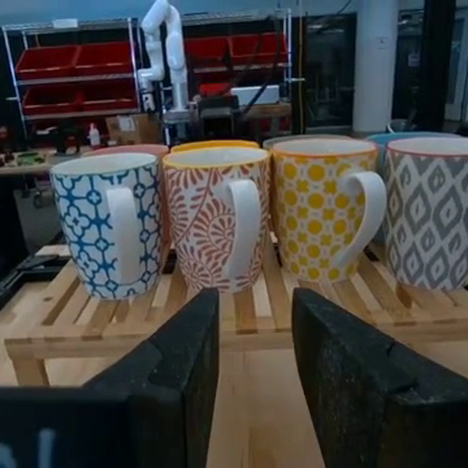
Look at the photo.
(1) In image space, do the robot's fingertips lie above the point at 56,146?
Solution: No.
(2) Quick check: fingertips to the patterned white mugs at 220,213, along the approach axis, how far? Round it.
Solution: That'd be 19 cm.
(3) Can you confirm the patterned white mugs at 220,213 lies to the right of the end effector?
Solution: No.
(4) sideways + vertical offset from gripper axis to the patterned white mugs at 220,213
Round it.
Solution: Go 1 cm left and 3 cm down.
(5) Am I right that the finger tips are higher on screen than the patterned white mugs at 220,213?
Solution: No.
